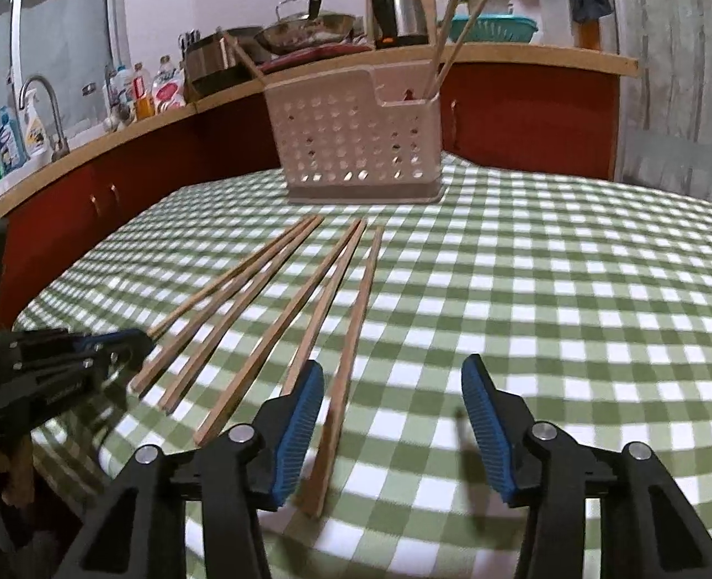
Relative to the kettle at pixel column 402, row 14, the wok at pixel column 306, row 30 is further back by 127 mm.
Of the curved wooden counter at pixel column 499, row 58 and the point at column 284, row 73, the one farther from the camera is the point at column 284, row 73.
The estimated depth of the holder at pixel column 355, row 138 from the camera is 312 mm.
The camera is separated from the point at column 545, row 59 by 428 mm.
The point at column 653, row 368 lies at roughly 124 mm from the camera.
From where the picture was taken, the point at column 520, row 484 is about 60 mm away.
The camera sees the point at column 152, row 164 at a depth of 769 mm.
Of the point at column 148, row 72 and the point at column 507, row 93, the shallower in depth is the point at column 507, row 93.
